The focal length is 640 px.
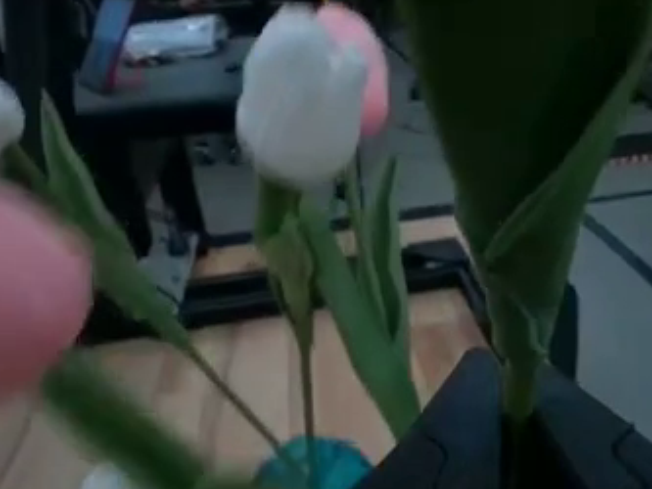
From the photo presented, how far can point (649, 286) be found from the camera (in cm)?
205.3

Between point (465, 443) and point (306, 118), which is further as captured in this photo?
point (306, 118)

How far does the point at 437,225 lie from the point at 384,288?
56.2 cm

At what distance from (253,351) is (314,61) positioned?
0.45m

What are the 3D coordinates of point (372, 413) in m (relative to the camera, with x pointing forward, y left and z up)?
(0.495, -0.038, -0.132)

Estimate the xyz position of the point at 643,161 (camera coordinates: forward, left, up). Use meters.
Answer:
(3.076, -1.639, 0.436)

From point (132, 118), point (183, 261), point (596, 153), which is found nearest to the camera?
point (596, 153)

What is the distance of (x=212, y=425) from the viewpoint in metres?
0.51

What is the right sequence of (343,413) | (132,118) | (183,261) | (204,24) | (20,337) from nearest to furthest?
1. (20,337)
2. (343,413)
3. (183,261)
4. (132,118)
5. (204,24)

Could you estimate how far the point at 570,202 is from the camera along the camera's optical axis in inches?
2.79

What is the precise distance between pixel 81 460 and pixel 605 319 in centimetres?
179.0

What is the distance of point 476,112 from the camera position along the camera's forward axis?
0.221 feet

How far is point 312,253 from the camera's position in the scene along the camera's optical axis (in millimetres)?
203

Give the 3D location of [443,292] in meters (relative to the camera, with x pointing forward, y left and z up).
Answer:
(0.641, -0.121, -0.049)

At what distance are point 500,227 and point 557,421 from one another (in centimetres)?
2.5

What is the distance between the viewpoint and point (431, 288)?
2.126ft

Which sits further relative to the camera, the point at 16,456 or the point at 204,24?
the point at 204,24

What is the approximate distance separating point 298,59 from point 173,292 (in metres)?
0.51

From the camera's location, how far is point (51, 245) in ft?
0.34

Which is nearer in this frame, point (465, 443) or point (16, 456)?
point (465, 443)

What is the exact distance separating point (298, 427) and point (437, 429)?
0.44m

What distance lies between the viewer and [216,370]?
577mm

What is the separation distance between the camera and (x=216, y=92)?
0.94m
